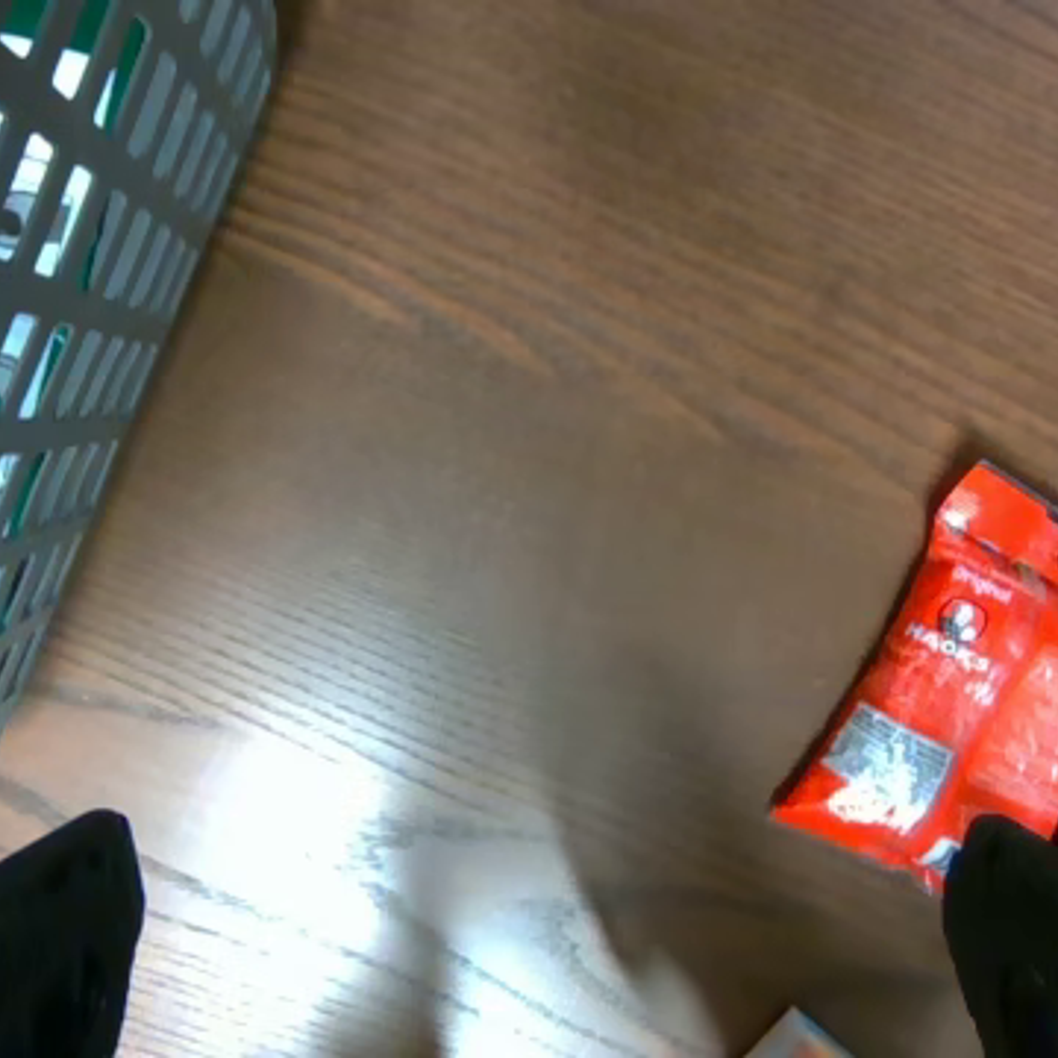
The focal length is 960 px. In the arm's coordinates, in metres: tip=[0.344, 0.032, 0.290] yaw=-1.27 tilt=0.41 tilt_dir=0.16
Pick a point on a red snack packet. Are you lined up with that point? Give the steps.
Red snack packet: pixel (1035, 621)
Spot straight below the gripper: (487, 574)
Gap right in the picture ≈ 0.215 m
Gap up in the picture ≈ -0.013 m
Picture right, in the arm's axes = (cos(yaw), sin(yaw)) = (cos(-1.27), sin(-1.27)) = (0.296, -0.955)
Picture up, in the arm's axes = (-sin(yaw), cos(yaw)) = (0.955, 0.296)
Move = gap right × picture right + gap up × picture up = 0.215 × (0.296, -0.955) + (-0.013) × (0.955, 0.296) = (0.051, -0.209) m
New position = tip + move = (0.344, 0.032) + (0.051, -0.209) = (0.395, -0.177) m
Distance to move = √(0.051² + (-0.209)²) = 0.215 m
Lined up (within 0.02 m)? 0.215 ≥ 0.02, so no
